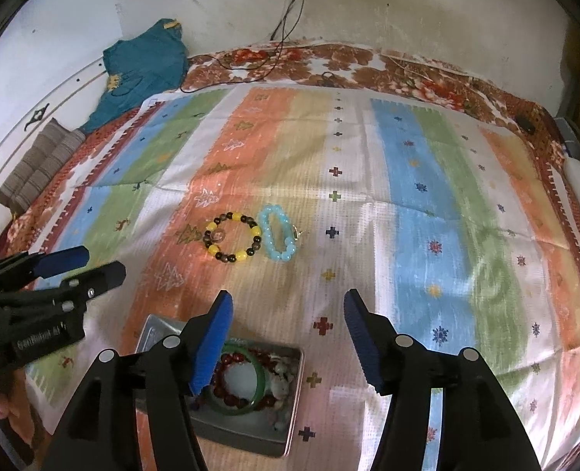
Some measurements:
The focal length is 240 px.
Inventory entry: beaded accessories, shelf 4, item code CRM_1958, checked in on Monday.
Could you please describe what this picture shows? A black gripper is held over a striped, patterned cloth with two beaded bracelets lying on it and a container of more jewellery close to the camera.
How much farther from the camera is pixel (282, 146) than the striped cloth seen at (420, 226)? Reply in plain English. My estimate is 11.4 cm.
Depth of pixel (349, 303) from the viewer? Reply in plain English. About 11.0 cm.
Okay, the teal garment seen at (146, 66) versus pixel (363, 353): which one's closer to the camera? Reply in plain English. The closer one is pixel (363, 353).
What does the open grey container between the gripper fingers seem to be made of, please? Metal, it seems.
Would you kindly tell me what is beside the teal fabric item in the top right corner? The teal item is actually at the top left.
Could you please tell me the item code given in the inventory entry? The item code is CRM_1958.
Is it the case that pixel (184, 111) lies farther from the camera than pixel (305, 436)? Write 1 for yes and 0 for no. 1
